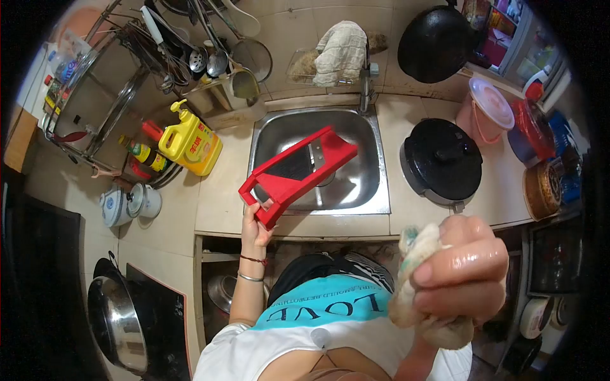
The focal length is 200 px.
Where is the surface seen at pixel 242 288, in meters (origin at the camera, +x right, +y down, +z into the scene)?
(-0.123, 0.201, 0.387)

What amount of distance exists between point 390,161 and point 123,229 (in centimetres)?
114.8

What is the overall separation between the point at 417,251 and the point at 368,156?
618mm

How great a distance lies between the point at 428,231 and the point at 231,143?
2.190 ft

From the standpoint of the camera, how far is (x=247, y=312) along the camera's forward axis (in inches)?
14.35

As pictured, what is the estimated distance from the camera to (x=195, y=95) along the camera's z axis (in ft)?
1.698

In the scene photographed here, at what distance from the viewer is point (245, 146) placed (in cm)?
62.2

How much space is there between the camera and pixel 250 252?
1.311 feet

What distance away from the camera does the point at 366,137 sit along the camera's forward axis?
0.649 metres

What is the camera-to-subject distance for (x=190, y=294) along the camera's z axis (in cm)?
53.0

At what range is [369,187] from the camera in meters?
0.626

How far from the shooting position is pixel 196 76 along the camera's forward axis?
413 mm

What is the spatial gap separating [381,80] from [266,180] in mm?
507

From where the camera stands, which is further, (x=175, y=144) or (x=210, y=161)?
(x=210, y=161)

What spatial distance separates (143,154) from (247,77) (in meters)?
0.449

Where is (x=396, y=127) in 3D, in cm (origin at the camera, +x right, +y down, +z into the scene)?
(30.9, -22.1, 52.5)

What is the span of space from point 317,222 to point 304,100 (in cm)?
41.4

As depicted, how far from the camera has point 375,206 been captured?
19.27 inches

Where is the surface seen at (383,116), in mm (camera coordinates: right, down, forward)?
(274, -261, 546)

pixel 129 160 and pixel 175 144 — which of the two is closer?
pixel 175 144
